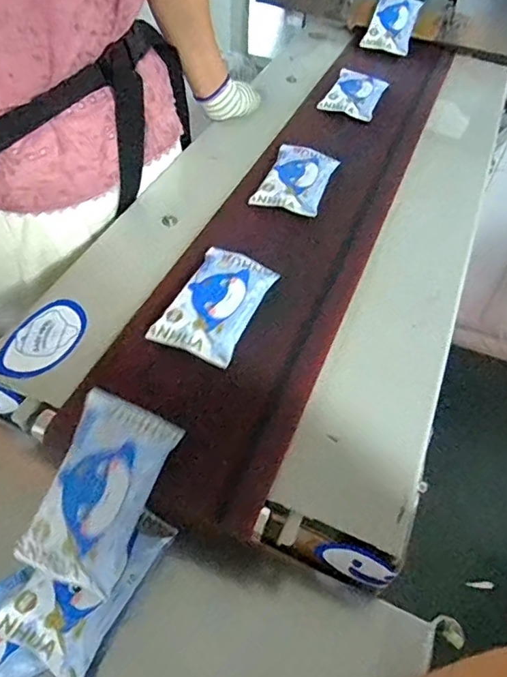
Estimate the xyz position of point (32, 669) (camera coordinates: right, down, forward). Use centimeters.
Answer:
(-17.2, 25.6, 43.4)

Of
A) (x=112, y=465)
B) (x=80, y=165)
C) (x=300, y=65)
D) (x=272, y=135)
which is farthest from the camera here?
(x=300, y=65)

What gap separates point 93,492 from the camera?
0.434m

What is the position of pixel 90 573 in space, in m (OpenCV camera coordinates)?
(-0.126, 0.181, 0.427)

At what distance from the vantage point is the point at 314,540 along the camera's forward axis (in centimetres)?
46.8

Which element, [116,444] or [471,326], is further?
[471,326]

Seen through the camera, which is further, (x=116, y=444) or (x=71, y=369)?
(x=71, y=369)

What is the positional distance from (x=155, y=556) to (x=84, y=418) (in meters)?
0.144

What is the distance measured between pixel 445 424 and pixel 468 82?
859 mm

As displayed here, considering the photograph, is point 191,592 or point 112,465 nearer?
point 112,465

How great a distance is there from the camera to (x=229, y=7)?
112.6 cm

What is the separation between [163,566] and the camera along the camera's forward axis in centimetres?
50.1

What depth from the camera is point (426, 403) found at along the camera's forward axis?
50.9cm

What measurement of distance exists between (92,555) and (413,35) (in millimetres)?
1077

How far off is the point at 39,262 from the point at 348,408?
1.302 feet

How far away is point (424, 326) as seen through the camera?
0.568 metres

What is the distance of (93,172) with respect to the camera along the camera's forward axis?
58.9 cm

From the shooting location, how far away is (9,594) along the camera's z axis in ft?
1.490

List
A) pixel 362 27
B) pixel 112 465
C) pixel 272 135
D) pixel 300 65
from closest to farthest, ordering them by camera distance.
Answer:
pixel 112 465
pixel 272 135
pixel 300 65
pixel 362 27

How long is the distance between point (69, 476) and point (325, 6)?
102.8cm

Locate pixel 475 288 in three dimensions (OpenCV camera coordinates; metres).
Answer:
(0.645, -0.149, 1.516)

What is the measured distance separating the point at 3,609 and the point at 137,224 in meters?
0.450

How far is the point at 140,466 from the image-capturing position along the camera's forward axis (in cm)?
44.0
